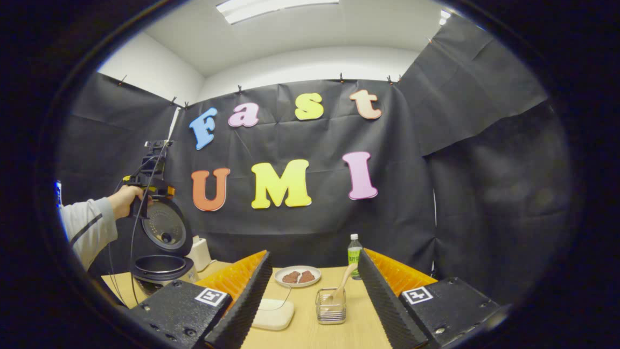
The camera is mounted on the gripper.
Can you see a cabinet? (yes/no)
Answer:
no
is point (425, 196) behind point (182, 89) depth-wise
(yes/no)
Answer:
no
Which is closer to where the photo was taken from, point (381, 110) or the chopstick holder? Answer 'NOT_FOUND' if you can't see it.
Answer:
the chopstick holder
